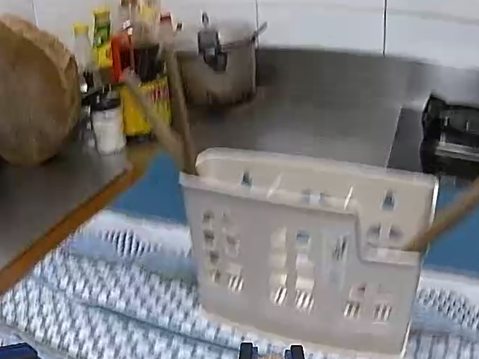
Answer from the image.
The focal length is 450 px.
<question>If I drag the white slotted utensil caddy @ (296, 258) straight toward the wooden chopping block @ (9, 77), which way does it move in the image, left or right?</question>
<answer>left</answer>
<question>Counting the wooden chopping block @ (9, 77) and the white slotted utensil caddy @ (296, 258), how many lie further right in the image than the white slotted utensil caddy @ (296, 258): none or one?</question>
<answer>none</answer>
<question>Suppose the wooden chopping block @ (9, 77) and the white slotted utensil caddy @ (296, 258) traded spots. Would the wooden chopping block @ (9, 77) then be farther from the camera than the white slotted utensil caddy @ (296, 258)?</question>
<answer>no</answer>
